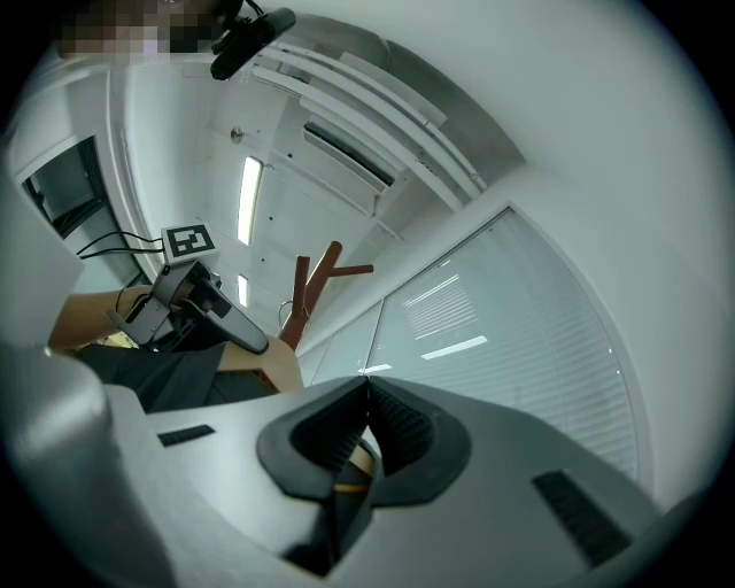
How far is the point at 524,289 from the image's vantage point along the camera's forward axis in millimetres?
489

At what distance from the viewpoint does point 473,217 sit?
3.031ft

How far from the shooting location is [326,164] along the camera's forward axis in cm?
136.9

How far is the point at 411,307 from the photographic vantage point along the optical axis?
1.003 m

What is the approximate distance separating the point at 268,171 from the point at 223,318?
204.2cm

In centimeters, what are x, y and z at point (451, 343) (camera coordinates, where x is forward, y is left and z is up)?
(64.3, -33.3, -21.5)

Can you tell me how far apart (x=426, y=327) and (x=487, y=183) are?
1.084 metres

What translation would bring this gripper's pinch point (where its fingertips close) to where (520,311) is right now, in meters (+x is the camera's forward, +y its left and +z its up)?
(0.360, -0.511, -0.018)

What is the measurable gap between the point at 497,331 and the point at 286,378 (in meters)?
0.633

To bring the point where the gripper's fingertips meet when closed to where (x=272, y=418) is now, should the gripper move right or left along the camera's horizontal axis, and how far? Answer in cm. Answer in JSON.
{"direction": "left", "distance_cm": 3.0}

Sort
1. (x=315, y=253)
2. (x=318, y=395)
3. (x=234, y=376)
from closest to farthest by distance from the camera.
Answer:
(x=318, y=395) → (x=234, y=376) → (x=315, y=253)

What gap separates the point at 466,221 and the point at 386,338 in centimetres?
89.3

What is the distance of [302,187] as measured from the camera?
5.092ft

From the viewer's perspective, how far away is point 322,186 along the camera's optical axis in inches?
59.88

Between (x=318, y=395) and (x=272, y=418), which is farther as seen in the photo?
(x=318, y=395)

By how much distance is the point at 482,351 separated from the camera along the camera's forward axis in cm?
51.6

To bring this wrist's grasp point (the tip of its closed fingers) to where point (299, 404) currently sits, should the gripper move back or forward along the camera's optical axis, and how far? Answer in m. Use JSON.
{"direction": "back", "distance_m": 0.041}

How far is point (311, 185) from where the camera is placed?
1.524 metres

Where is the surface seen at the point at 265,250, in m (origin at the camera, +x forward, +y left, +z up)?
(2.189, 1.448, 0.557)

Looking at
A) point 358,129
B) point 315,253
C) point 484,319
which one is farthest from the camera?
point 315,253

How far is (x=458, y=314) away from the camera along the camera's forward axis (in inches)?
27.35

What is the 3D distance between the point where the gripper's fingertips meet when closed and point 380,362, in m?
0.909

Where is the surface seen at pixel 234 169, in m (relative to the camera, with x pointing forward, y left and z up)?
(1.383, 1.475, 1.333)

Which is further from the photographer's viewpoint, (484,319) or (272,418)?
(484,319)

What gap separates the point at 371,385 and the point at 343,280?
89.20 inches

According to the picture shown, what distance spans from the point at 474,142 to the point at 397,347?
1.601 meters
